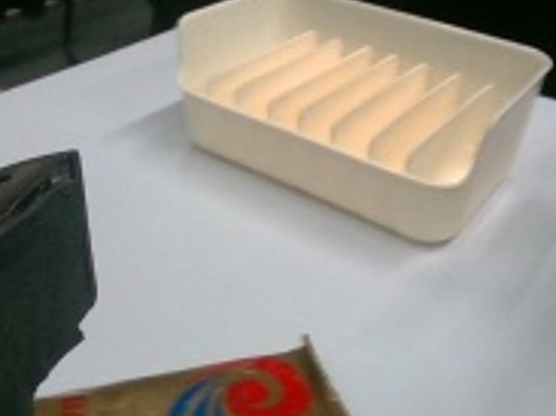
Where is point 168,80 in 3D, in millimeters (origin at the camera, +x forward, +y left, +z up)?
(589, 95, 113)

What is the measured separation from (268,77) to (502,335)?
229mm

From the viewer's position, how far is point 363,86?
45.5 centimetres

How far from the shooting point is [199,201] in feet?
1.436

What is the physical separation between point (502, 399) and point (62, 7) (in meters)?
2.613

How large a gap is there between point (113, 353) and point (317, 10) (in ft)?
1.028

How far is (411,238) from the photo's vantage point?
1.321 ft

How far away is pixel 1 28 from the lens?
2404 mm

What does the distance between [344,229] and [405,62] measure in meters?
0.153

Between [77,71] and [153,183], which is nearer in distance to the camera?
[153,183]

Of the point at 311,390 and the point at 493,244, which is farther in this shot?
the point at 493,244

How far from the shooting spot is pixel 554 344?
1.110ft

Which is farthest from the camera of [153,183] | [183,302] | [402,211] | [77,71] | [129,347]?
[77,71]

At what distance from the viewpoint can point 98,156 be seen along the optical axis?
48.2 cm

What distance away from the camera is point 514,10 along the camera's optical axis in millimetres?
858

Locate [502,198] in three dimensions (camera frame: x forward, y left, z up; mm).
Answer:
(446, -157, 6)

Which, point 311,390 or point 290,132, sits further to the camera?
point 290,132

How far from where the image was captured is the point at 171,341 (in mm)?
341

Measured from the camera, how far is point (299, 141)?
16.21 inches

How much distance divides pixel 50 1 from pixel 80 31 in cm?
32.6

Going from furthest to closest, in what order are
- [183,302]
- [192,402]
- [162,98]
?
1. [162,98]
2. [183,302]
3. [192,402]

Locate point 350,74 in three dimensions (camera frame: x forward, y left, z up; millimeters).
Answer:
(484, -55, 100)

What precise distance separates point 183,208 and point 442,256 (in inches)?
6.53
